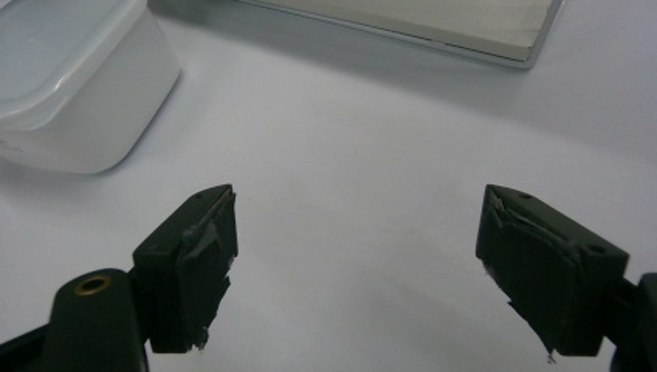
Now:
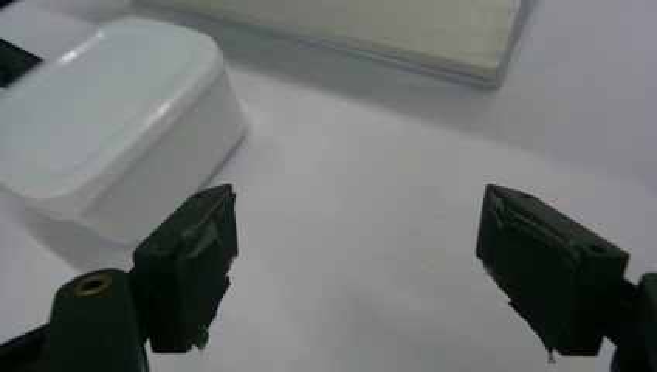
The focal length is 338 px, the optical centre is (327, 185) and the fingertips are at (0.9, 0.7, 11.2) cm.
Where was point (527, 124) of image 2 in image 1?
[560, 109]
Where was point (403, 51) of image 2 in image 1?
[428, 30]
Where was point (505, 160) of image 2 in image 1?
[533, 147]
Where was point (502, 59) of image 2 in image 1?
[537, 38]
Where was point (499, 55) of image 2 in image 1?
[534, 33]
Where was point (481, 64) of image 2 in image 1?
[512, 43]
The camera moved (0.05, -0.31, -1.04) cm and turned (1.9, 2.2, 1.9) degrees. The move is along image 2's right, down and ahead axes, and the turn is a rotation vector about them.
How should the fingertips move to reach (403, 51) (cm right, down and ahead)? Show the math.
Match in image 1: (428, 30)
Lens distortion: small
With the camera's turn undone = (428, 30) rotated by (-1.9, -2.2, -1.9) degrees = (408, 42)
Parallax in y = 42 − 51 = -9 px, too small to triangulate
Depth by eye ≈ 23.8 cm
Right of the camera = (x − centre x) × depth / focal length = (403 − 327) × 23.8 / 338 = 5.4 cm
Down from the camera = (y − centre y) × depth / focal length = (51 − 185) × 23.8 / 338 = -9.4 cm
Offset = (right, down, depth) − fingertips = (5.4, -9.4, 23.8) − (0.9, 0.7, 11.2) = (4.5, -10.1, 12.6) cm
Between the fingers? no
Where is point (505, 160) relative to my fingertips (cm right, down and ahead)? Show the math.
Match in image 1: (533, 147)
Lens distortion: small
With the camera's turn undone = (533, 147) rotated by (-1.9, -2.2, -1.9) degrees = (514, 153)
Parallax in x = 514 − 505 = 9 px, too small to triangulate
Depth by eye ≈ 19.4 cm
Right of the camera = (x − centre x) × depth / focal length = (505 − 327) × 19.4 / 338 = 10.2 cm
Down from the camera = (y − centre y) × depth / focal length = (160 − 185) × 19.4 / 338 = -1.4 cm
Offset = (right, down, depth) − fingertips = (10.2, -1.4, 19.4) − (0.9, 0.7, 11.2) = (9.3, -2.1, 8.2) cm
Between the fingers? no
